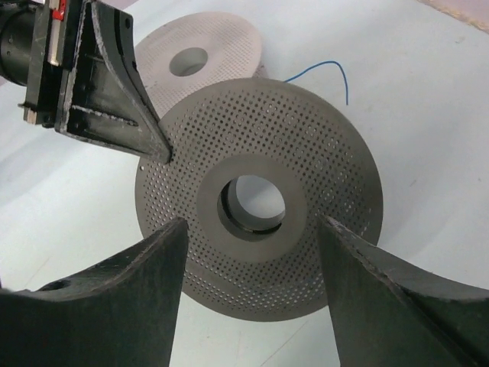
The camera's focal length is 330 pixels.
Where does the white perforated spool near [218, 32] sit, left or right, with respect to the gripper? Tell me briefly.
Hmm, left.
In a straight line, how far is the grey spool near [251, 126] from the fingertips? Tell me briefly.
11.0 cm, roughly.
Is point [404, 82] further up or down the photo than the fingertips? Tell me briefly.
In the photo, point [404, 82] appears further up.
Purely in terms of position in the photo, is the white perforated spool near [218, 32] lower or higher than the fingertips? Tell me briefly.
The white perforated spool near [218, 32] is higher in the photo.
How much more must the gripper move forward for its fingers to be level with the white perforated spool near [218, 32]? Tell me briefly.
36.4 cm.
